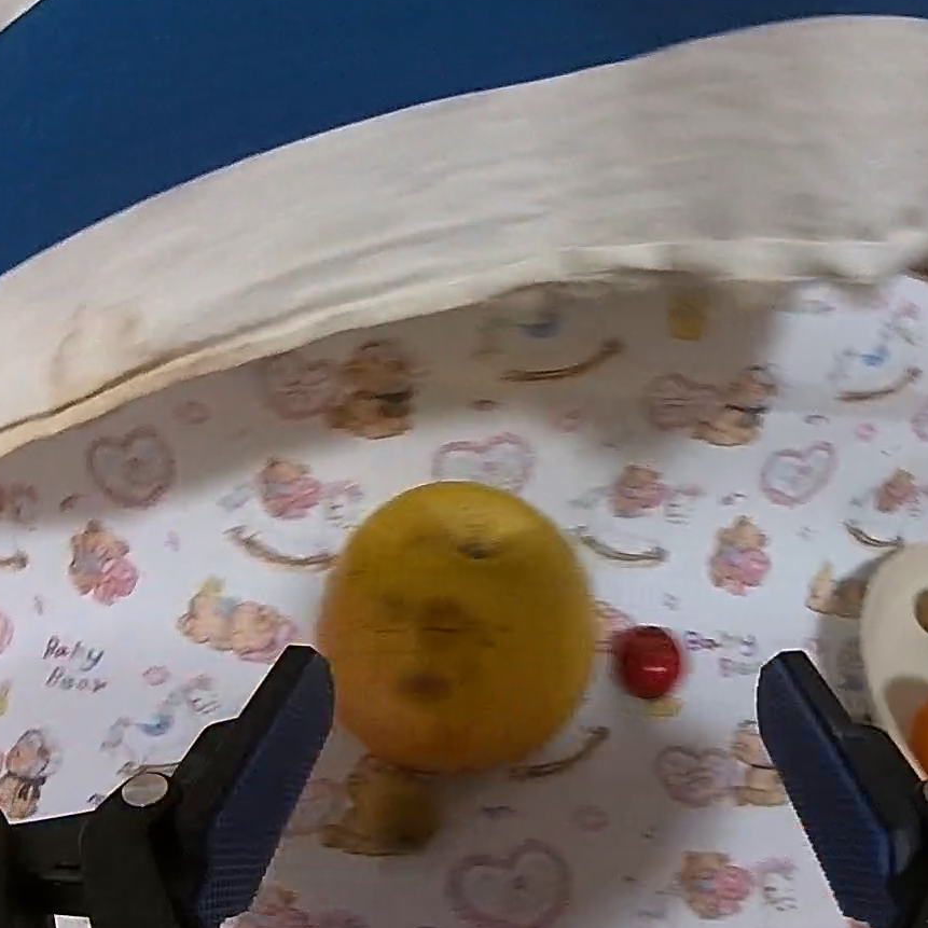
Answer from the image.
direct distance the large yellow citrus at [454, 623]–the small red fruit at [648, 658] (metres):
0.090
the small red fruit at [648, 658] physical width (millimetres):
26
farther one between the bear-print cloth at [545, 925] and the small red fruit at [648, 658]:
small red fruit
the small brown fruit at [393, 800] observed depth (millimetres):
168
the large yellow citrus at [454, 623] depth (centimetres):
16.3
